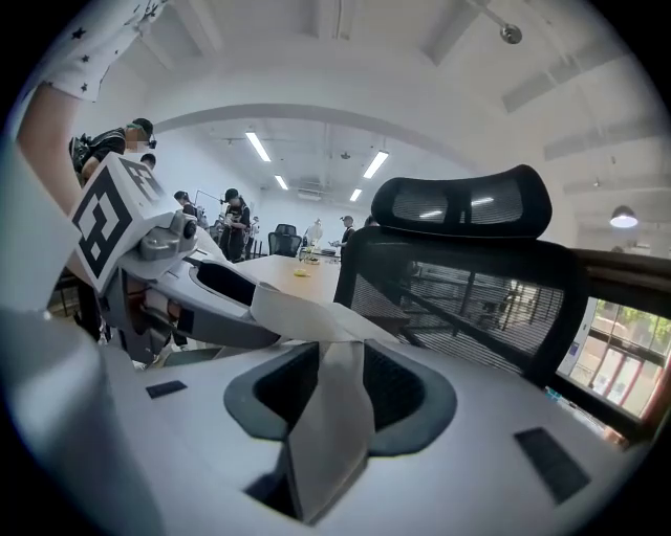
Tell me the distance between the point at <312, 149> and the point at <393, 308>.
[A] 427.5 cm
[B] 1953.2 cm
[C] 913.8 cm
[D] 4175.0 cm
A
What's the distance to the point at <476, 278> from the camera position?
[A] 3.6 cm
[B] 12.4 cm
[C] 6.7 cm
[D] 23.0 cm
D
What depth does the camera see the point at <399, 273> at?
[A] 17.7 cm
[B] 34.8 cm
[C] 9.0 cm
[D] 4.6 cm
B
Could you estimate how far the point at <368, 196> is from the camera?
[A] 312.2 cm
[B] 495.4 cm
B
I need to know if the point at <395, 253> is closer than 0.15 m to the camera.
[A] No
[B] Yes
A
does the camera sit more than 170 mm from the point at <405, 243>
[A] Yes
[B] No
A
